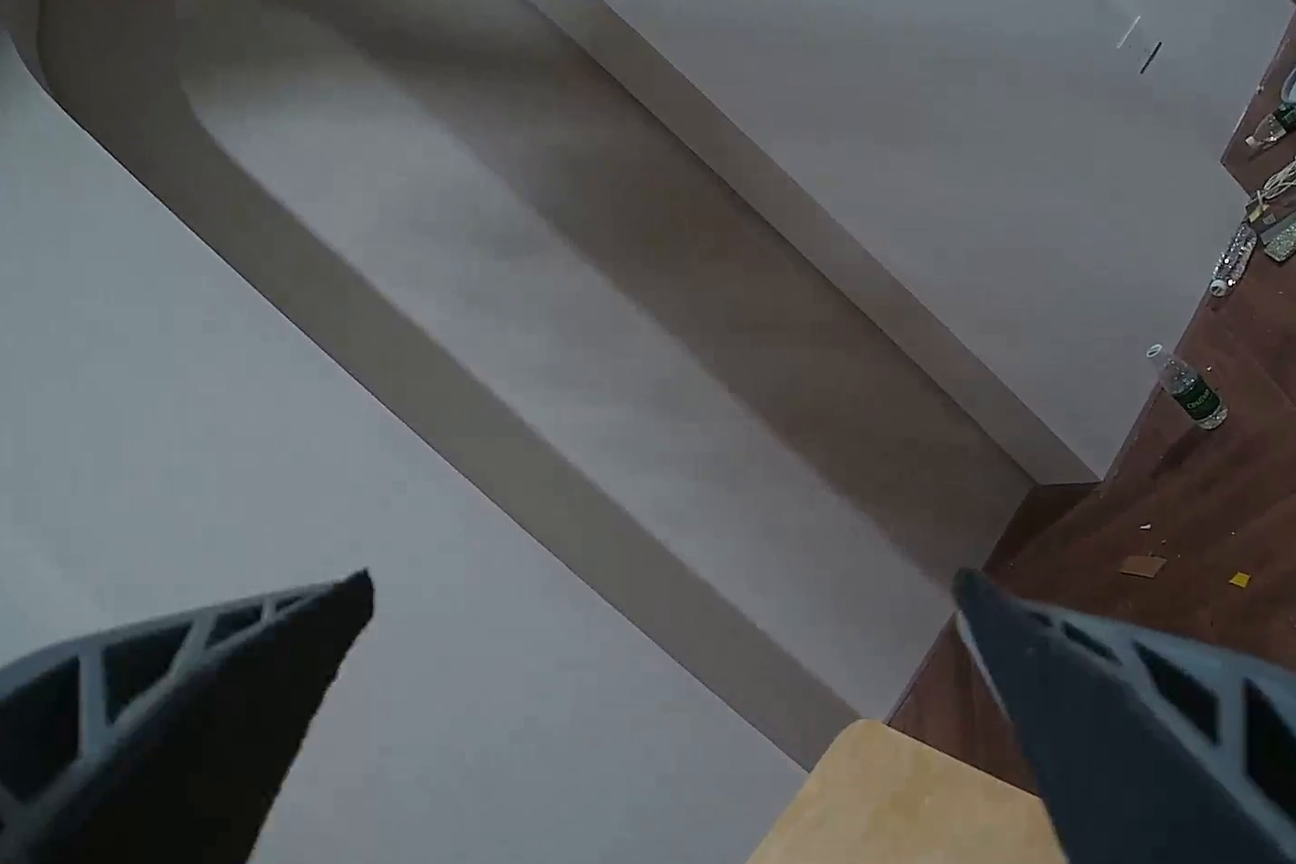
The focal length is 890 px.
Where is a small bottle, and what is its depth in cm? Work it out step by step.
Location: (1185, 383)
Edges: (1151, 345), (1220, 425)
Size in pixels = sqrt((1220 - 1151)^2 + (425 - 345)^2) = 106 px
True size ≈ 18.5 cm
Distance from the camera = focal length * true size / size in pixels = 890 * 18.5 / 106 = 155.3 cm
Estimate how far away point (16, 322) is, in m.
1.214
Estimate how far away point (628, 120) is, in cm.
176.1
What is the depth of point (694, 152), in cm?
178.5
